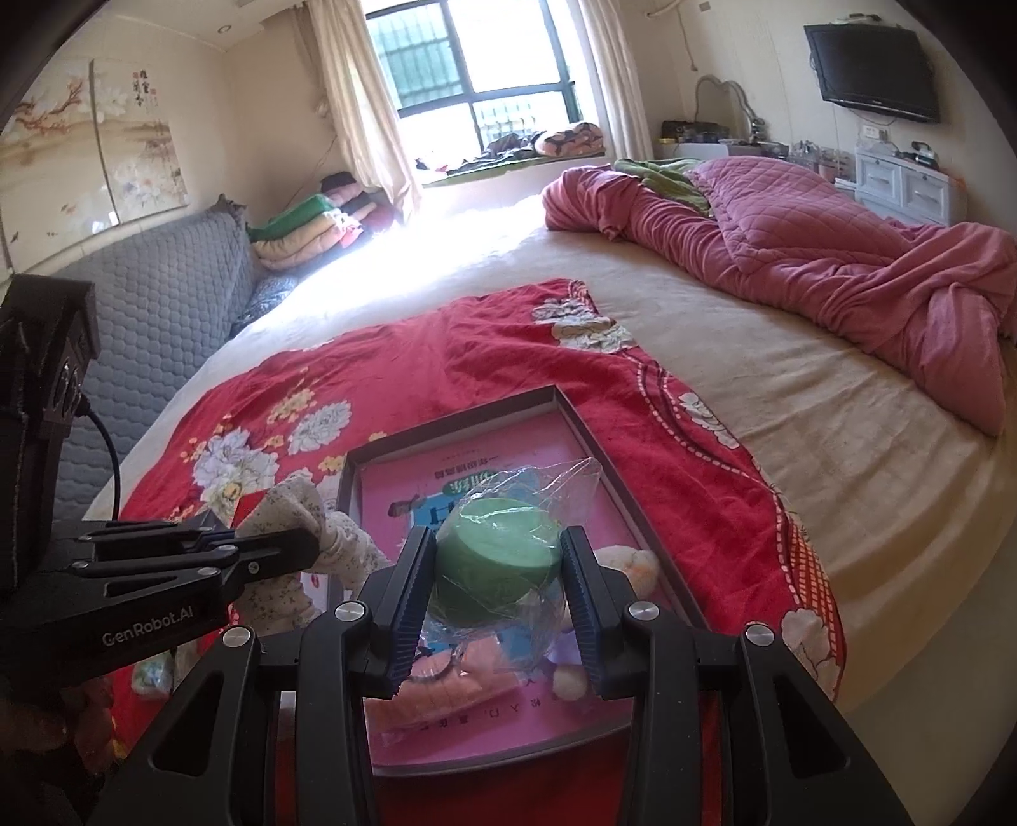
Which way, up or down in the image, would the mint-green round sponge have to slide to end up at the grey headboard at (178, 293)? up
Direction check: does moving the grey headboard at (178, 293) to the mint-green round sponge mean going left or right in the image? right
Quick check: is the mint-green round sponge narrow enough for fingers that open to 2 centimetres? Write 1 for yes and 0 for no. 0
